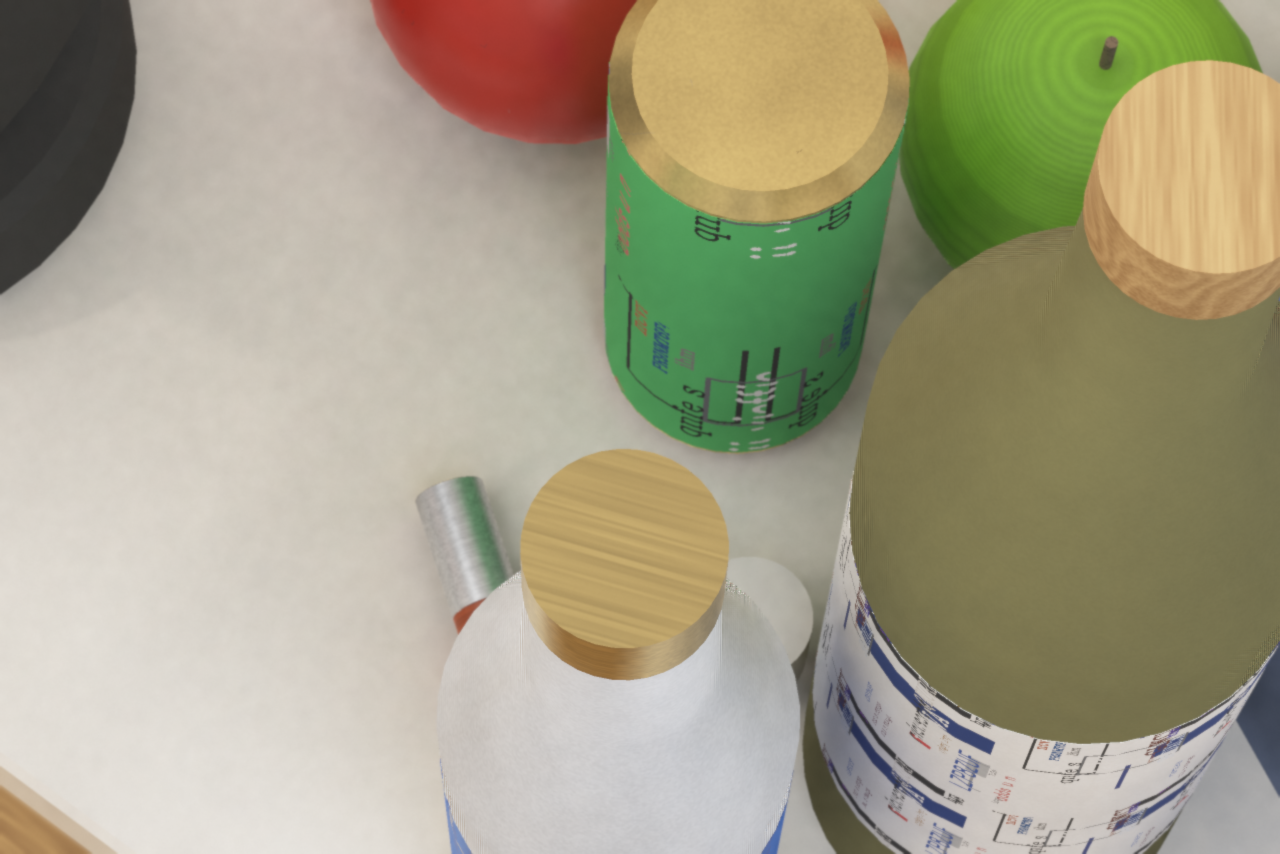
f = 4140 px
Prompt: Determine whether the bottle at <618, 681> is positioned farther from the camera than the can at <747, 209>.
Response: Nope.

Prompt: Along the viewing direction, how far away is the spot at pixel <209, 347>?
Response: Around 33 in.

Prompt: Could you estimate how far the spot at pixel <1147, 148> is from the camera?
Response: Around 21 in.

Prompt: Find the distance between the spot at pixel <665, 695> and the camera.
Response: Around 24 in.

